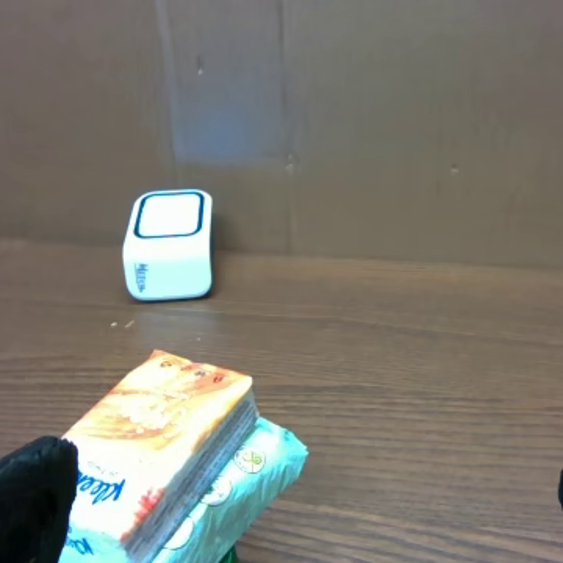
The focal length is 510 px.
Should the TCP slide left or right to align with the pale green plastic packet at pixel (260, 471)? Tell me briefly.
Should be left.
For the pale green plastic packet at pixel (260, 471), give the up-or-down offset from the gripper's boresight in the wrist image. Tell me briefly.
Go 0.078m down.
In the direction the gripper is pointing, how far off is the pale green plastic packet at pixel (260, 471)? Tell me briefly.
About 0.076m.
